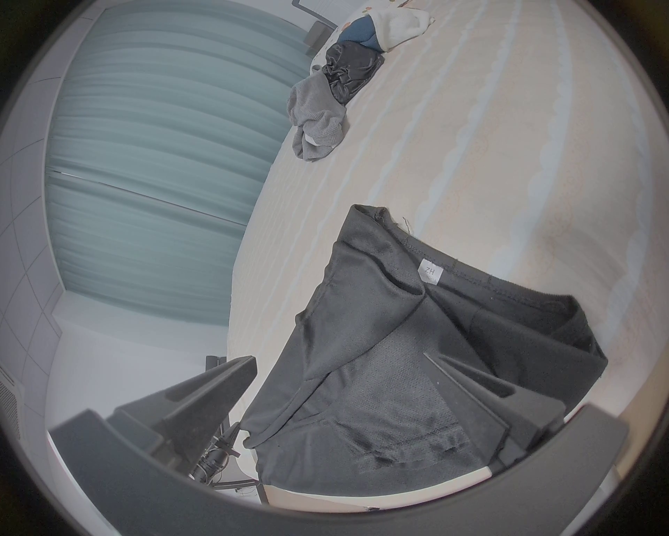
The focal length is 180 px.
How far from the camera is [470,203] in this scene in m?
0.114

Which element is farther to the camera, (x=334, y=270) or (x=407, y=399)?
(x=334, y=270)

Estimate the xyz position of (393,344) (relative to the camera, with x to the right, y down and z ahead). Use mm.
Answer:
(46, 60, 131)

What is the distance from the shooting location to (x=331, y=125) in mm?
283

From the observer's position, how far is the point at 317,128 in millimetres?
289

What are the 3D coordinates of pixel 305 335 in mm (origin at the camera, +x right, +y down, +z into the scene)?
(-37, 85, 219)

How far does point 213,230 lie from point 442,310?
1.818 m

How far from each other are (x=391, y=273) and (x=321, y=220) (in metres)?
0.177

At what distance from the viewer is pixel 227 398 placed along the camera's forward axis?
0.060 m

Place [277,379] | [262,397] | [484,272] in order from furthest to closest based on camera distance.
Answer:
[262,397]
[277,379]
[484,272]

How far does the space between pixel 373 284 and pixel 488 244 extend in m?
0.097

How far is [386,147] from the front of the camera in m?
0.202

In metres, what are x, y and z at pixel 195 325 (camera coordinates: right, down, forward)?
(-1.984, 0.820, 2.122)

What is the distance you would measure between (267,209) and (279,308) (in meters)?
0.543

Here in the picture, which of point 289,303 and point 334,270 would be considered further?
point 289,303

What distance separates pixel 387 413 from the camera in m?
0.114

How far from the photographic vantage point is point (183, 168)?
3.351 ft

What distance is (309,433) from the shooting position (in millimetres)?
175

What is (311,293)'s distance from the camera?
26.4 cm

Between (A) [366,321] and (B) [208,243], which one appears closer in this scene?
(A) [366,321]

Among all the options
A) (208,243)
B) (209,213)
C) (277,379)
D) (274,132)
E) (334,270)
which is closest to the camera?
(334,270)

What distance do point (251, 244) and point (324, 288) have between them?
75.9 centimetres

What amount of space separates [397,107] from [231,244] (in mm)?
1766
